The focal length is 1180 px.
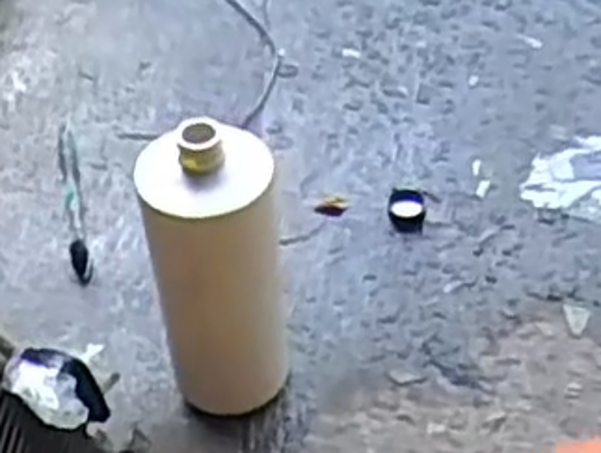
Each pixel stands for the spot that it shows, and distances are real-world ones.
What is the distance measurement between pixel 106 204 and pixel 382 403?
0.29 meters

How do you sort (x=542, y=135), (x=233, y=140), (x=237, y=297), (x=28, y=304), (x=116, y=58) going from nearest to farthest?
(x=233, y=140) → (x=237, y=297) → (x=28, y=304) → (x=542, y=135) → (x=116, y=58)

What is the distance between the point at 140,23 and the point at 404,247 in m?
0.37

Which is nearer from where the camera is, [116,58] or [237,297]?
[237,297]

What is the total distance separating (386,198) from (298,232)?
0.08 m

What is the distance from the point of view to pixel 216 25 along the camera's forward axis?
3.621 feet

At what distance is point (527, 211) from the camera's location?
92.1cm

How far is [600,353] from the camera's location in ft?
2.67

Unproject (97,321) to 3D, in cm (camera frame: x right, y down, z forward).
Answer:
(-15.0, 7.0, 87.8)

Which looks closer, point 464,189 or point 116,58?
point 464,189

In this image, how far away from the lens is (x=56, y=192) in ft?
3.17

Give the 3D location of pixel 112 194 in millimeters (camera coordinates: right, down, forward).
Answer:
(-151, -25, 959)

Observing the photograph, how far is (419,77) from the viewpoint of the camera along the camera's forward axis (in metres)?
1.04

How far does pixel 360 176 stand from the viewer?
95.9 centimetres

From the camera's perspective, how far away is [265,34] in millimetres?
1093

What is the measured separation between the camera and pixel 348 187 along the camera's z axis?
951 millimetres

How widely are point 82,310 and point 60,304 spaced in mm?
19

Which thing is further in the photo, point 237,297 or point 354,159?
point 354,159

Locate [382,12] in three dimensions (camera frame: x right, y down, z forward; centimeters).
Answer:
(7.7, -20.0, 111.3)

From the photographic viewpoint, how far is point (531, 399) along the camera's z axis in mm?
794

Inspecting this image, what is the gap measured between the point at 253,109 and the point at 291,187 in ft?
0.38

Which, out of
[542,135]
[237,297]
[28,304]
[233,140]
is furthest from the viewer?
[542,135]

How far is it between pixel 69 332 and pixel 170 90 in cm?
27.7
